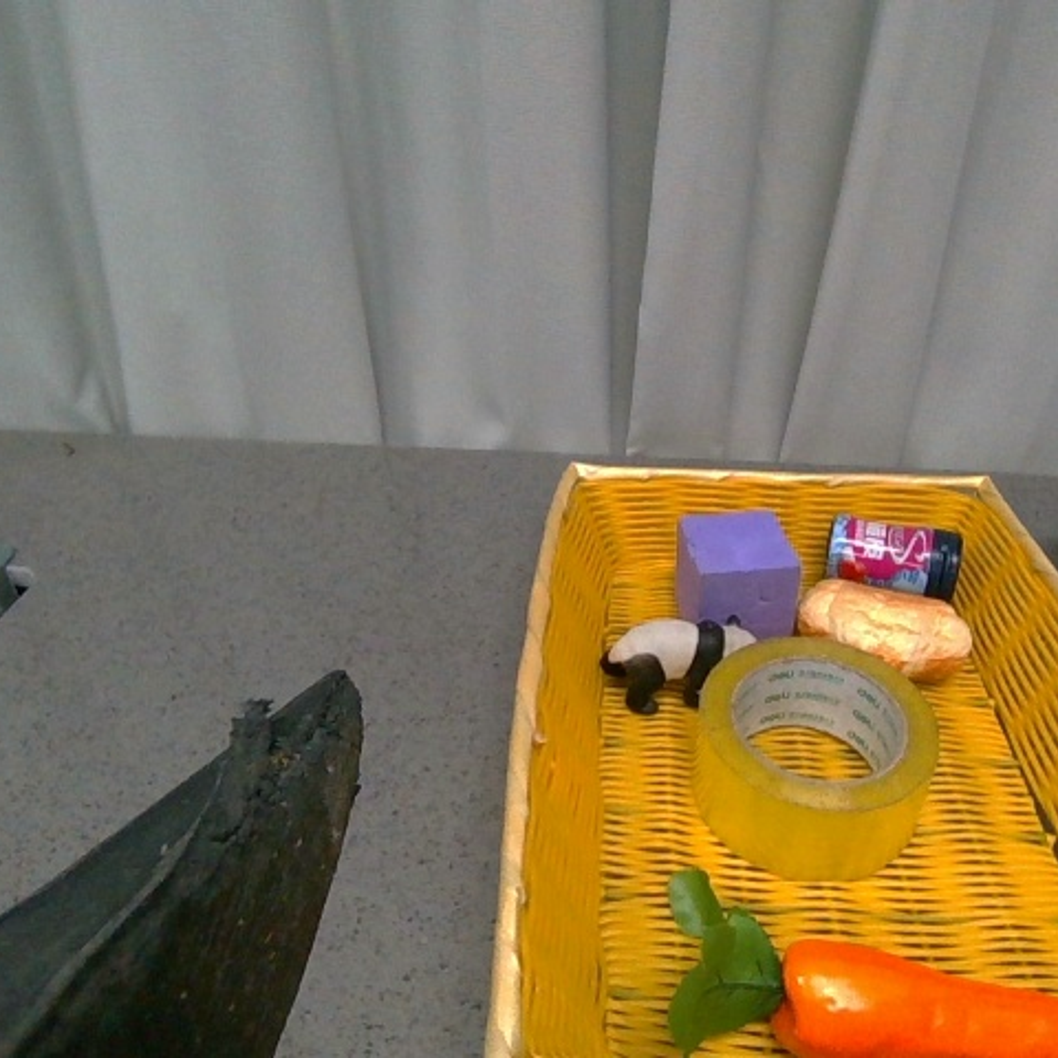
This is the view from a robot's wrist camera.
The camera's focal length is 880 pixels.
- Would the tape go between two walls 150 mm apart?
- yes
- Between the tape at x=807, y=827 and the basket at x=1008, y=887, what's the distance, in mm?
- 103 mm
